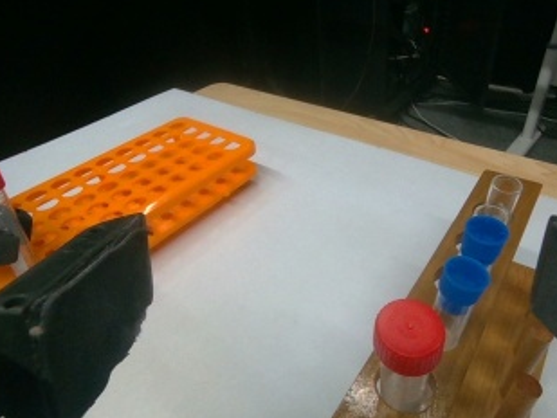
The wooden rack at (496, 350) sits 23 cm from the camera.
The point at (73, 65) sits 110 cm from the camera.
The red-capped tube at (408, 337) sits 11 cm from the camera.
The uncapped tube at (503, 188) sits 20 cm from the camera.
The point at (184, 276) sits 33 cm from the camera.
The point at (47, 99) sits 106 cm from the camera.
